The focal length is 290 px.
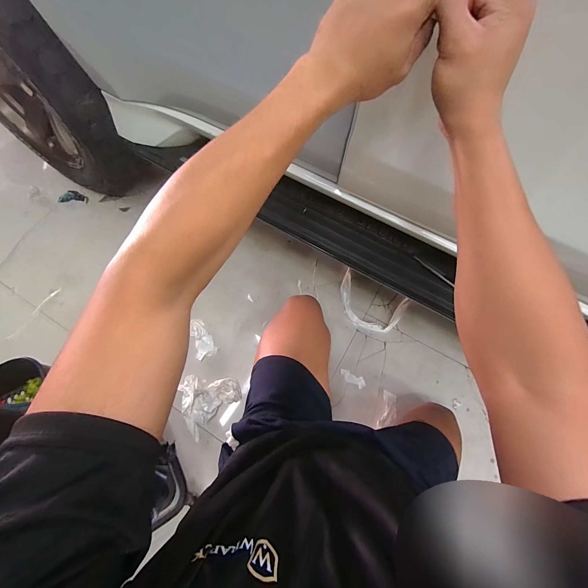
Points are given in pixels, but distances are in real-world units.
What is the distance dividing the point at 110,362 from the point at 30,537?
8.4 cm

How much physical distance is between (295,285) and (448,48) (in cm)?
86.9

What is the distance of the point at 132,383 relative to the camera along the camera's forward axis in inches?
7.11

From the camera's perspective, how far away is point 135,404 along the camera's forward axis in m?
0.178

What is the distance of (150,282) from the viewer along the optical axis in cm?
20.2

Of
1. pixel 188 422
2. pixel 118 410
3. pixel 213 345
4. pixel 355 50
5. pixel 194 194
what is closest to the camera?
pixel 118 410

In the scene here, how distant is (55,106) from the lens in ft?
2.624

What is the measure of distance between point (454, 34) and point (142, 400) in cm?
37.1

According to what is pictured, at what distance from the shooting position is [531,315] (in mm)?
228

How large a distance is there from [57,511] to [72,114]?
3.300 ft

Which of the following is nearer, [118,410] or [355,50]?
[118,410]

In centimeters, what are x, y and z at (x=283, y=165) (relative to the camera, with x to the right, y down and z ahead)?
(-1.0, -11.9, 26.3)

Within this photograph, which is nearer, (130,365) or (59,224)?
(130,365)

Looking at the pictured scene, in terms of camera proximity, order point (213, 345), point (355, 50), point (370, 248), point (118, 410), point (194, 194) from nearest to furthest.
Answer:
point (118, 410), point (194, 194), point (355, 50), point (370, 248), point (213, 345)

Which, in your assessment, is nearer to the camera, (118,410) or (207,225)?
(118,410)

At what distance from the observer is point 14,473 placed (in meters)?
0.145

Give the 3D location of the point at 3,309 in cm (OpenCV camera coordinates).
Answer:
(-111.7, 5.8, 109.7)

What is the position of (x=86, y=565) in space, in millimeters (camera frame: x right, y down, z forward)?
(-102, 133, 140)

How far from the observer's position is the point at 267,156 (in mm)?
243

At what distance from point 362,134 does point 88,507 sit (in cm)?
51.5

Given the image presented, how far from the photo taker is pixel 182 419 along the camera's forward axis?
87.9cm

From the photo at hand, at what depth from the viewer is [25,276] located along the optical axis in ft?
3.726

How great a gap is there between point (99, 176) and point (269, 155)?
1.010 meters
